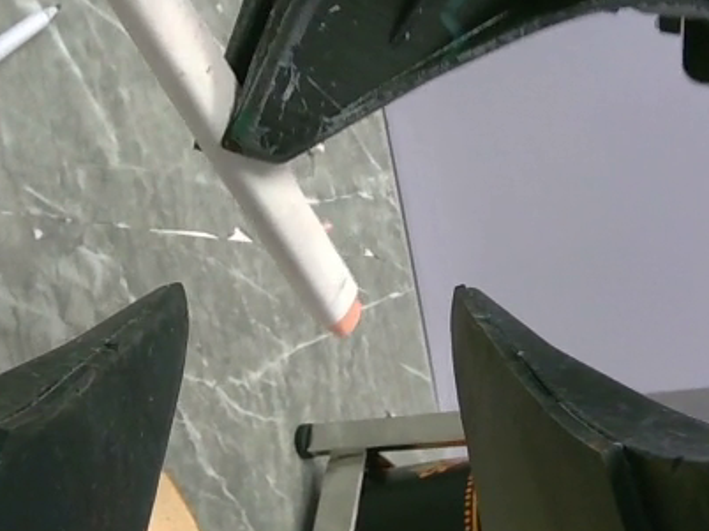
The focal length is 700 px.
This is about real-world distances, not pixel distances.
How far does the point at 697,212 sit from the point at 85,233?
54.1cm

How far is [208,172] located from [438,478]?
241 mm

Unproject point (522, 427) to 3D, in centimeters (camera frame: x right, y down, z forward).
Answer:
(2.1, 2.0, 8.7)

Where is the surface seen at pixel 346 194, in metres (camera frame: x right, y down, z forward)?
(-0.008, -0.065, 0.630)

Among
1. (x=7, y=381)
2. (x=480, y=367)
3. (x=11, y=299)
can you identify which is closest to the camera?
(x=7, y=381)

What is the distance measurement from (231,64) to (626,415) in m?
0.092

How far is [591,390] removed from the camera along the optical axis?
0.292 feet

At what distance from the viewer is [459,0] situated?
138mm

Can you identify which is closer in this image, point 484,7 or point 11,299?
point 484,7

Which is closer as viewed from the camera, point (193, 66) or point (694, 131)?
point (193, 66)

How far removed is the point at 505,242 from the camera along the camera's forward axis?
731mm

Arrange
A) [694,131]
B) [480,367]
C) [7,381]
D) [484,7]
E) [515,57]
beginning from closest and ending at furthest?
1. [7,381]
2. [480,367]
3. [484,7]
4. [694,131]
5. [515,57]

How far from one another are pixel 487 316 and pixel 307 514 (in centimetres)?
39.1

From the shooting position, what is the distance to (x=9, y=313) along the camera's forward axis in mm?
304

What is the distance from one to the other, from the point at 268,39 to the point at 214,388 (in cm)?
32.1

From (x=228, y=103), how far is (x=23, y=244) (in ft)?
0.759

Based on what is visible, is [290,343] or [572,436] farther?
[290,343]

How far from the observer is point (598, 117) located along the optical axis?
26.97 inches

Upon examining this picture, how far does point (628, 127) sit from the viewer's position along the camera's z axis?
26.45 inches

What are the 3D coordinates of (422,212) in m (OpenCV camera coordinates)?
(0.075, -0.060, 0.777)

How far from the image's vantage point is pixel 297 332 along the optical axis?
1.668ft

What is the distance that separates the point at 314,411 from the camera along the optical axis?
50.9 centimetres

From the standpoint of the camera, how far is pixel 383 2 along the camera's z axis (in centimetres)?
12.9
